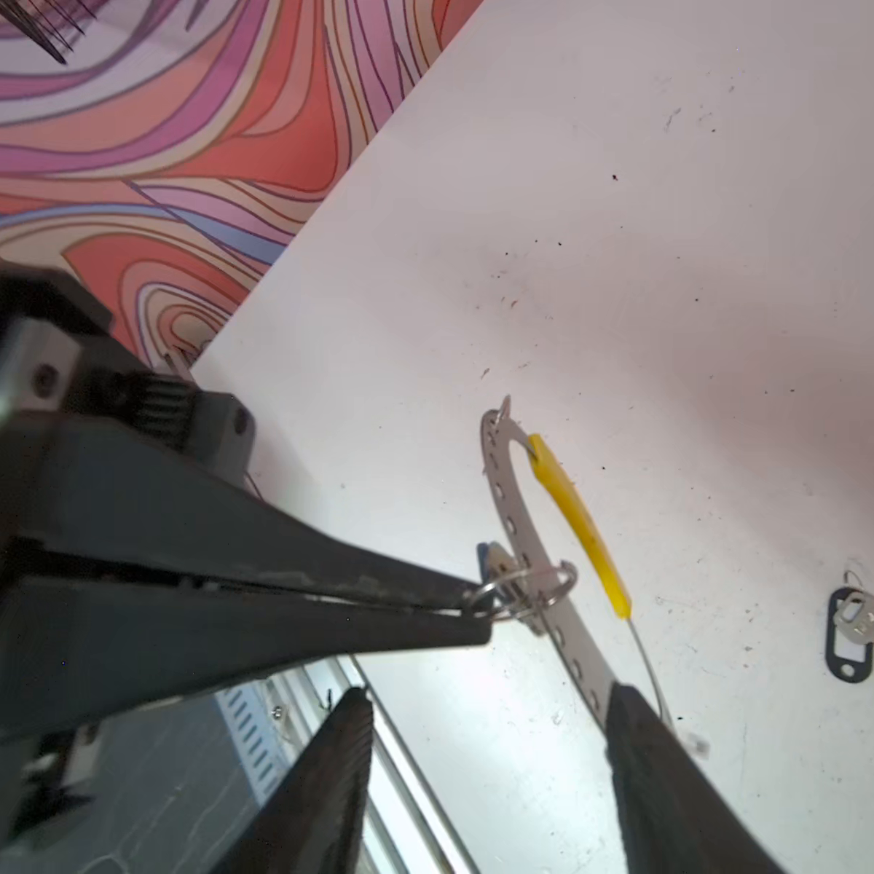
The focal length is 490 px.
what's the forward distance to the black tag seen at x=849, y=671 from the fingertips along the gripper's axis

129 millimeters

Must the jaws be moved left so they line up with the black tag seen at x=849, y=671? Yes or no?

no

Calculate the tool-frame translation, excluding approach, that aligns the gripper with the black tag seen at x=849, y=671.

right 213 millimeters, then down 151 millimeters

